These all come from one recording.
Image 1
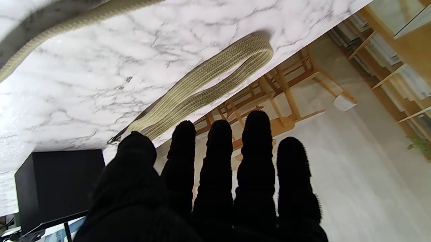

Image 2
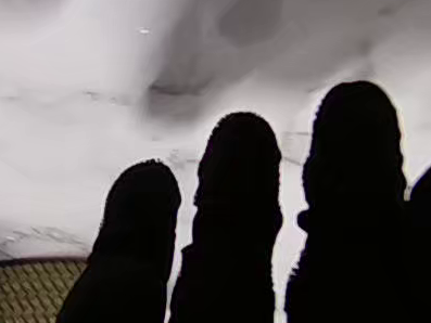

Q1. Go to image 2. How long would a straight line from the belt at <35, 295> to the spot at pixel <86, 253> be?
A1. Around 33 millimeters, point to point.

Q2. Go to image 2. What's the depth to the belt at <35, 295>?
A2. Approximately 245 millimeters.

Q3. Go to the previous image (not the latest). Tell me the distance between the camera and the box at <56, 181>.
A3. It's 390 millimeters away.

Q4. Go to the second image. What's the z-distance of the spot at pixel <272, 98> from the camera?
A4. The depth is 159 millimeters.

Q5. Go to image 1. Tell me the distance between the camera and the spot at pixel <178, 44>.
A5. 259 millimeters, roughly.

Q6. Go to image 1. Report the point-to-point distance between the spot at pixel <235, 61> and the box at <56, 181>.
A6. The distance is about 442 millimeters.

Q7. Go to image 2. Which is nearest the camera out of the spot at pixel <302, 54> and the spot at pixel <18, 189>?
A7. The spot at pixel <302, 54> is in front.

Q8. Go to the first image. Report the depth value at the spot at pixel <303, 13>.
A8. About 298 millimeters.

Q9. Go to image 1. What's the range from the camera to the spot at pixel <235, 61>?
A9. 302 millimeters from the camera.

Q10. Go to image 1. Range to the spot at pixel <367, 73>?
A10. Around 528 millimeters.

